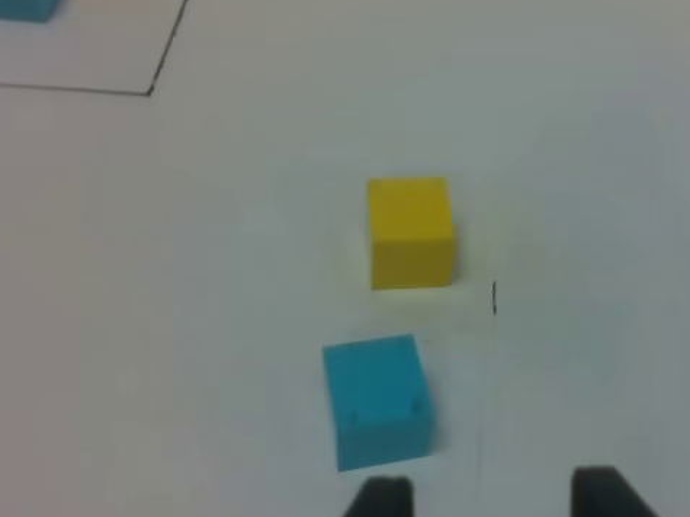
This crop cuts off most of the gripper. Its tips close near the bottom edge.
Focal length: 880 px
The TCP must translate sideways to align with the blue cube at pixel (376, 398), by 3cm to the left.
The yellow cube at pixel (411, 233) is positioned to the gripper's left.
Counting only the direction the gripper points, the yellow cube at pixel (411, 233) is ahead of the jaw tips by 30cm.
